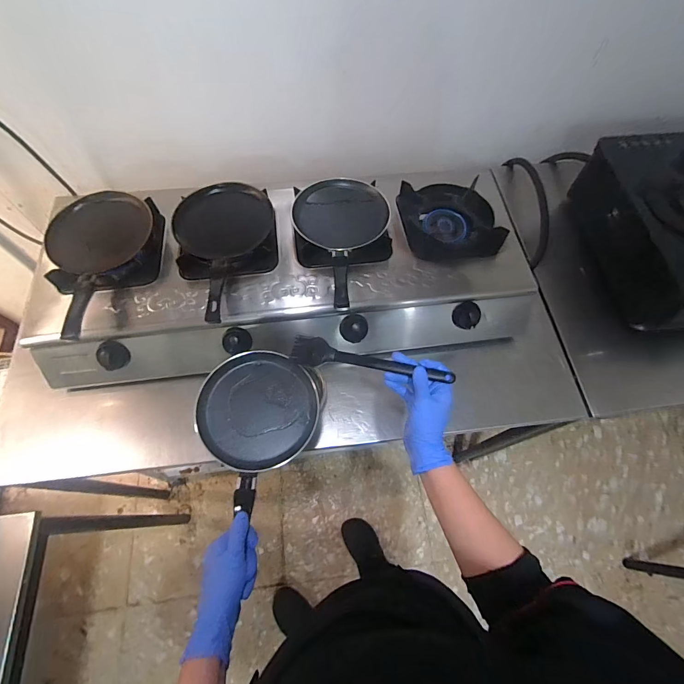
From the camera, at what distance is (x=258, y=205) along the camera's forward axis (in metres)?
0.697

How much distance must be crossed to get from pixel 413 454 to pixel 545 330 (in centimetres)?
46.4

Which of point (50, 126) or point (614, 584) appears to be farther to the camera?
point (614, 584)

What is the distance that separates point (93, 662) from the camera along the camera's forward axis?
1089mm

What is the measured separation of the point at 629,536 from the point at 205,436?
5.306 feet

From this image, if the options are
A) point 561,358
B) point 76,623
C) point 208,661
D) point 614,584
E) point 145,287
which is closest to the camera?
point 208,661

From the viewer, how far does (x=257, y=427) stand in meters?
0.567

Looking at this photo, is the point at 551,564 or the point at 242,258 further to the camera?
the point at 551,564

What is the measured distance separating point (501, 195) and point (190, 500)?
1.368 metres

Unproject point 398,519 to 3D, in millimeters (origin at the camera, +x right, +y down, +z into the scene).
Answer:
(202, 633, 1323)

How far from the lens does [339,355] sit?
0.556 metres

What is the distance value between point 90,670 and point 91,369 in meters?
1.053

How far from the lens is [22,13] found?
26.81 inches

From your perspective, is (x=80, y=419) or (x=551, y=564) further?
(x=551, y=564)

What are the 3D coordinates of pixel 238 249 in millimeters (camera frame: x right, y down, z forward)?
(-193, -172, 692)

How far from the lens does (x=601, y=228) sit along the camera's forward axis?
81.2 cm

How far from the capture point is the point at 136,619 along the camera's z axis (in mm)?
1153

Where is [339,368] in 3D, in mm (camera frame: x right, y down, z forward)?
(-4, 51, 707)

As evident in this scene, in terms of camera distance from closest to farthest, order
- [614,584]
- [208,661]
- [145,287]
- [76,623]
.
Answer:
[208,661]
[145,287]
[76,623]
[614,584]

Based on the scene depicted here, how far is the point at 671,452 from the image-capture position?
1512 millimetres

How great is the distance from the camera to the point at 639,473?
1454 millimetres

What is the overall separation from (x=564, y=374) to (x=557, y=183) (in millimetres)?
552

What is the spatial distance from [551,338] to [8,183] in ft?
4.368
